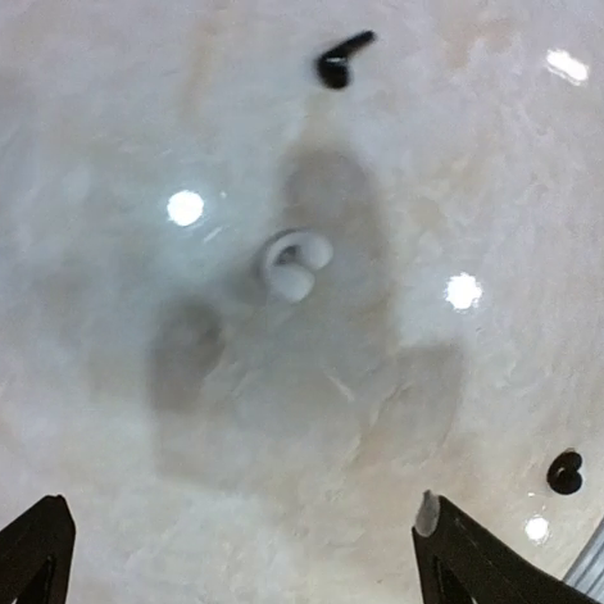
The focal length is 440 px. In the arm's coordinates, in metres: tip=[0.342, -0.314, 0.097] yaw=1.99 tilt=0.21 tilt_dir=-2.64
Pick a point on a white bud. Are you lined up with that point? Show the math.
White bud: pixel (293, 269)
Going straight down, the gripper lands at: (247, 374)
Gap right in the image ~ 0.018 m
Gap up in the image ~ 0.046 m
Image right, in the arm's axes = (cos(yaw), sin(yaw)) = (cos(1.99), sin(1.99)) = (-0.407, 0.913)
Image up, in the arm's axes = (-sin(yaw), cos(yaw)) = (-0.913, -0.407)
Move = gap right * image right + gap up * image up = 0.018 * (-0.407, 0.913) + 0.046 * (-0.913, -0.407) = (-0.049, -0.002) m
Target = tip + move = (0.342, -0.314) + (-0.049, -0.002) = (0.293, -0.316) m
Length of the move = sqrt((-0.049)**2 + (-0.002)**2) = 0.049 m
Lined up (within 0.02 m)? 0.049 >= 0.02, so no
